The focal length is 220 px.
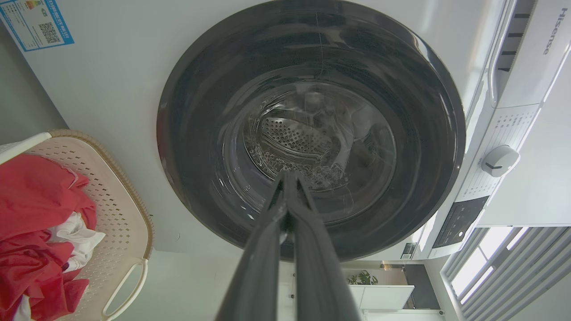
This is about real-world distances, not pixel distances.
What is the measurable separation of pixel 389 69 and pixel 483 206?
37.5 centimetres

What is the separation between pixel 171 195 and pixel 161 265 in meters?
0.392

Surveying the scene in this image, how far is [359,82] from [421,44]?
0.253ft

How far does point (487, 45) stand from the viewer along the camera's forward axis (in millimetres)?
254

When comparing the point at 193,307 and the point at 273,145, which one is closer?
the point at 273,145

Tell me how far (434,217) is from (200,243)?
55.6 cm

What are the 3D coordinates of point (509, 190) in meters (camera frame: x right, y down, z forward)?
(0.431, 0.039, 0.402)

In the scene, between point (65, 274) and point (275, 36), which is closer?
point (275, 36)

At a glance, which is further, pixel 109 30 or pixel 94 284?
pixel 94 284

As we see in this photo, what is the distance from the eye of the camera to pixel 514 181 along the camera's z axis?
389 millimetres

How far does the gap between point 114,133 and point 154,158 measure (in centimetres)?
8.3

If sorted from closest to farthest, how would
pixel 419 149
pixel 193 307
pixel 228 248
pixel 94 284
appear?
1. pixel 419 149
2. pixel 94 284
3. pixel 228 248
4. pixel 193 307

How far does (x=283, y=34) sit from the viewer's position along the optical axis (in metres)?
0.254

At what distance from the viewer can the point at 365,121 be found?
1.118 feet

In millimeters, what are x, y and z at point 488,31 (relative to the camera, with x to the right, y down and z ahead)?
(242, -166, 246)

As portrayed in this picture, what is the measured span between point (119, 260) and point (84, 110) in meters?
0.296

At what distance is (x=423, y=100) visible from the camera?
0.905 feet

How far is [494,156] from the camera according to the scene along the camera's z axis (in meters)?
0.350

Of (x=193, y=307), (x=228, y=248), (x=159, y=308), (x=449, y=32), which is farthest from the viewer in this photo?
(x=193, y=307)

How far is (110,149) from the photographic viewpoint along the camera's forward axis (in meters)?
0.419

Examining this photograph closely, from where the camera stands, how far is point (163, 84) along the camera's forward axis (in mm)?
326

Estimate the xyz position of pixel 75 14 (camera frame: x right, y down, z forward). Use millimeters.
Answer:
(-294, -218, 283)

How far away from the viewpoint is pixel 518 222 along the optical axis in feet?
1.510
